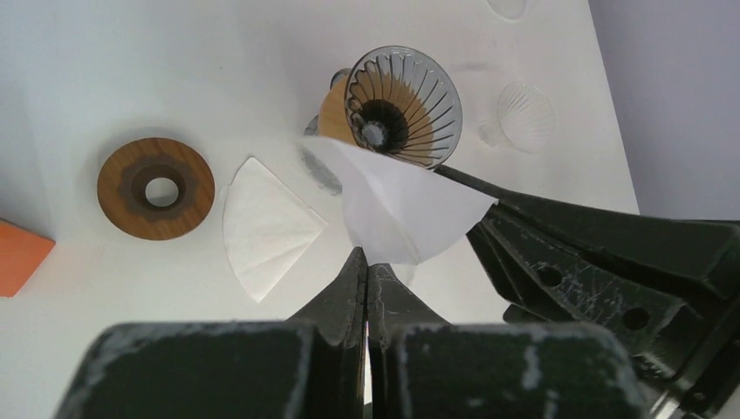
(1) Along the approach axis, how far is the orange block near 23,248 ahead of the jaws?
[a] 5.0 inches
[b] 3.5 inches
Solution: b
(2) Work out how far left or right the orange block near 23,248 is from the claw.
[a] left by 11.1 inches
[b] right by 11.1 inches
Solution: a
